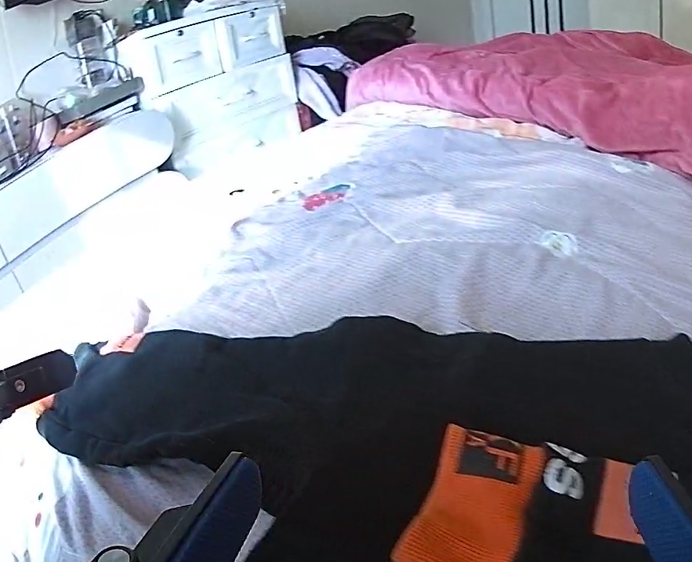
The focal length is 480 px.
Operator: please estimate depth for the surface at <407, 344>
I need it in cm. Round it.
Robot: 30 cm.
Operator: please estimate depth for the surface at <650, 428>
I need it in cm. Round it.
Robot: 21 cm.
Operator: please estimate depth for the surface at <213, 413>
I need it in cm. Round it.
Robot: 29 cm.
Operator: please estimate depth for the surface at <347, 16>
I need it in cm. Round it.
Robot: 222 cm.
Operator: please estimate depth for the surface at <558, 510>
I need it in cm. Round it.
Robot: 19 cm.
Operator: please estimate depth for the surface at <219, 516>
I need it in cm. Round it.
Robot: 9 cm.
